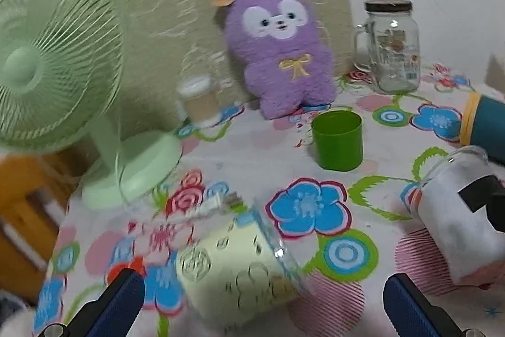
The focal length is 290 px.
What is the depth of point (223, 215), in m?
0.285
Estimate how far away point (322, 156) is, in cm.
29.0
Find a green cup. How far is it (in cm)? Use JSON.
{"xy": [346, 149], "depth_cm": 27.1}
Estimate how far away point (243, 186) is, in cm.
31.2
